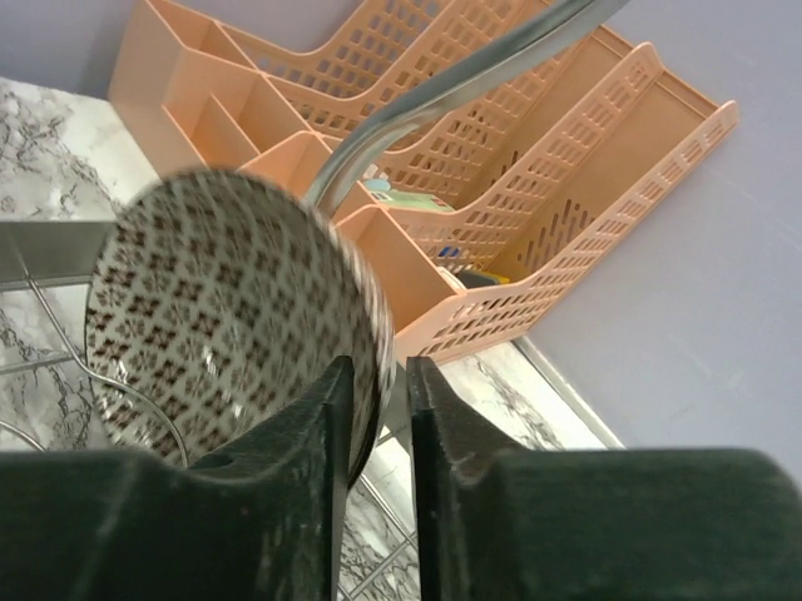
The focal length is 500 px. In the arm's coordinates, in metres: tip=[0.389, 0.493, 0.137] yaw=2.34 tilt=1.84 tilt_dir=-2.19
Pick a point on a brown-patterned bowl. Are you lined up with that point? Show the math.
Brown-patterned bowl: at (229, 293)
Going straight down, the gripper lands at: (225, 554)
Gap right in the image ≈ -0.048 m
Gap up in the image ≈ 0.034 m
Image right, in the arm's axes = (cos(yaw), sin(yaw)) = (cos(2.34), sin(2.34)) = (-0.696, 0.718)
Image up, in the arm's axes = (-sin(yaw), cos(yaw)) = (-0.718, -0.696)
Move = gap right × image right + gap up × image up = -0.048 × (-0.696, 0.718) + 0.034 × (-0.718, -0.696) = (0.009, -0.058) m
Target = tip + move = (0.389, 0.493) + (0.009, -0.058) = (0.398, 0.435) m
Length of the move = √(0.009² + (-0.058)²) = 0.059 m
Lined up (within 0.02 m)? 0.059 ≥ 0.02, so no
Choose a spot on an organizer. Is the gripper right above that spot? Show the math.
Organizer: at (553, 163)
Going straight down, the gripper lands at: (225, 554)
Gap right in the image ≈ 0.142 m
Gap up in the image ≈ 0.326 m
Image right, in the arm's axes = (cos(yaw), sin(yaw)) = (cos(2.34), sin(2.34)) = (-0.696, 0.718)
Image up, in the arm's axes = (-sin(yaw), cos(yaw)) = (-0.718, -0.696)
Move = gap right × image right + gap up × image up = 0.142 × (-0.696, 0.718) + 0.326 × (-0.718, -0.696) = (-0.333, -0.125) m
Target = tip + move = (0.389, 0.493) + (-0.333, -0.125) = (0.056, 0.368) m
Length of the move = √((-0.333)² + (-0.125)²) = 0.356 m
Lined up (within 0.02 m)? 0.356 ≥ 0.02, so no
